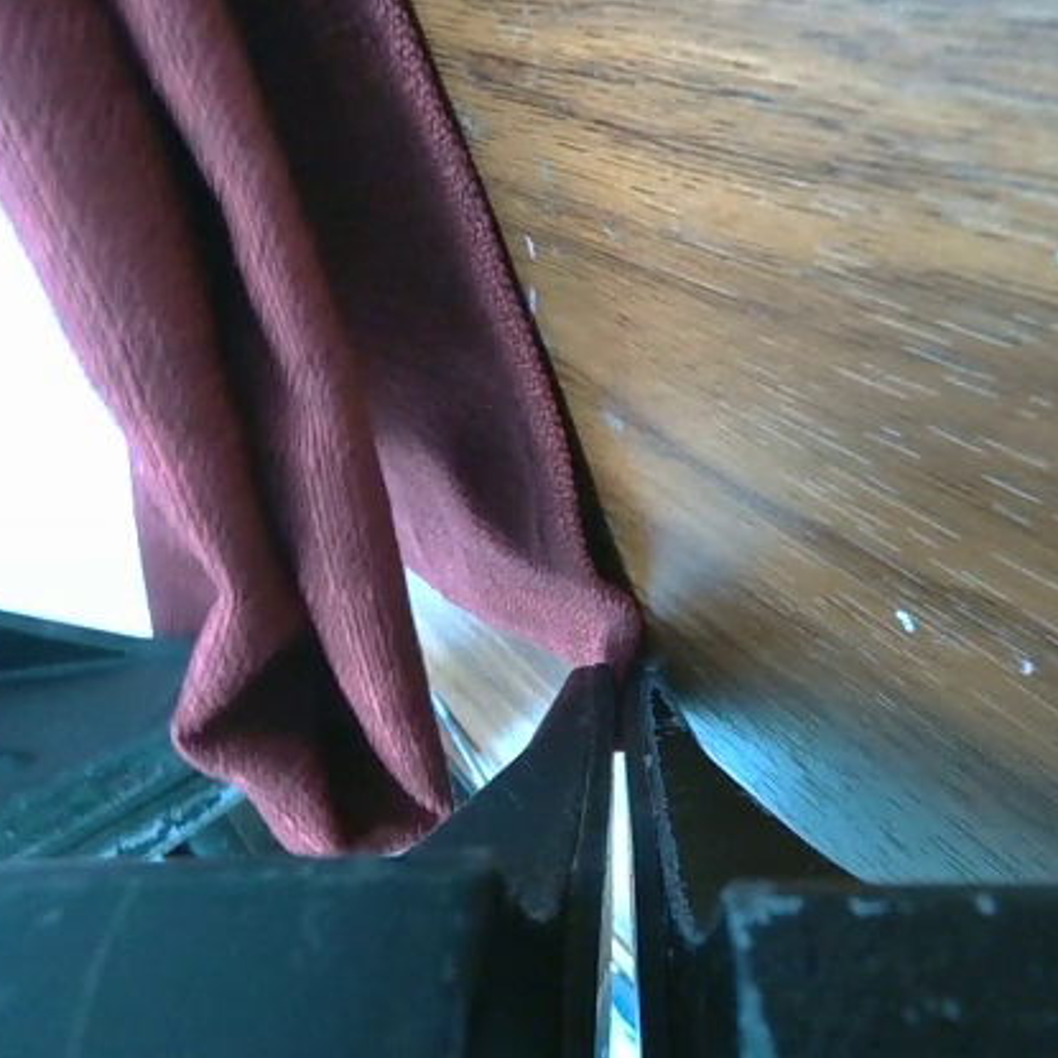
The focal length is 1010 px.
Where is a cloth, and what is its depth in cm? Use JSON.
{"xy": [215, 138], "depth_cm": 9.3}
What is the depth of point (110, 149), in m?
0.092
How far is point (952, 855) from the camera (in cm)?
9.9
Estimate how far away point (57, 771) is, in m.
0.128
